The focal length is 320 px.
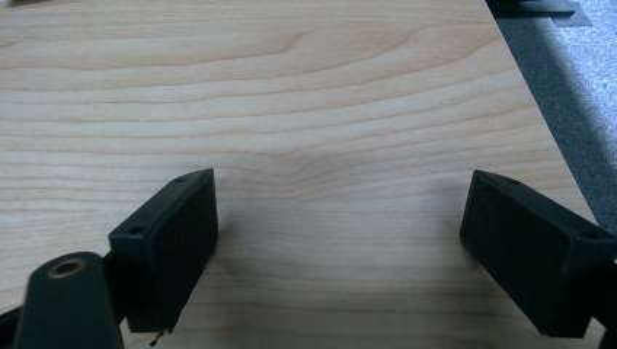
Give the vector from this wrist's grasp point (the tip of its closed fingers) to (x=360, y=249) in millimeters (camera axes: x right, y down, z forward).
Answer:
(8, 15, -12)

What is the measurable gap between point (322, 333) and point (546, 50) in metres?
1.34

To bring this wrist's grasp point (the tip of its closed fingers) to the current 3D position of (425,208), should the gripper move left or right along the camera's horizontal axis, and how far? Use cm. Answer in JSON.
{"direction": "right", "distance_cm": 3.1}

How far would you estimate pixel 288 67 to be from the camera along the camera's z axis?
0.449ft

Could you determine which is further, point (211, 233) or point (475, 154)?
point (475, 154)

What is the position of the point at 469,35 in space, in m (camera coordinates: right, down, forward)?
(0.076, -0.066, 0.147)

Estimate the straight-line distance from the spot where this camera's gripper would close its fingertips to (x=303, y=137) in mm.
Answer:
26

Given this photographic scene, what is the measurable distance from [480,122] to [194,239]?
0.11 m

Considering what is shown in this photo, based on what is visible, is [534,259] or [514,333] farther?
[514,333]

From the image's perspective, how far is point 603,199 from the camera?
808mm

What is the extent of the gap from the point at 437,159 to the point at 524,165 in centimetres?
3.2

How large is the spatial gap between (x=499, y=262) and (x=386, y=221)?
3.5cm

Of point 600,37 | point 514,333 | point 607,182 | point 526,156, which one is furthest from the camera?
point 600,37

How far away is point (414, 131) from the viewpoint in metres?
0.12

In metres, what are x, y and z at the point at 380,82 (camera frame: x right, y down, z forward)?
(0.031, -0.039, 0.133)

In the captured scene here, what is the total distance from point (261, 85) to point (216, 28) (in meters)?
0.04

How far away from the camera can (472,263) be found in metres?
0.10

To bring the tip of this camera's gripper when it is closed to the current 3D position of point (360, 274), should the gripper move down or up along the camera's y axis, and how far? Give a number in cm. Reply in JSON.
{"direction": "down", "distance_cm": 2.2}

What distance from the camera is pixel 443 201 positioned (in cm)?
10.8

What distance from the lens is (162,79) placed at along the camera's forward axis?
134 mm

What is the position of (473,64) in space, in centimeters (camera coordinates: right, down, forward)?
(7.3, -4.9, 13.8)

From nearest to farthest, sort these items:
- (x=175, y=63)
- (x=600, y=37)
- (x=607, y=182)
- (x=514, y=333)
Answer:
(x=514, y=333)
(x=175, y=63)
(x=607, y=182)
(x=600, y=37)

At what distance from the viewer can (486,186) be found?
3.16 inches

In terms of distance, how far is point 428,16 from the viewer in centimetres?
15.3

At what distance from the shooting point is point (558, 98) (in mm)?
963

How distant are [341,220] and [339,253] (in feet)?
0.04
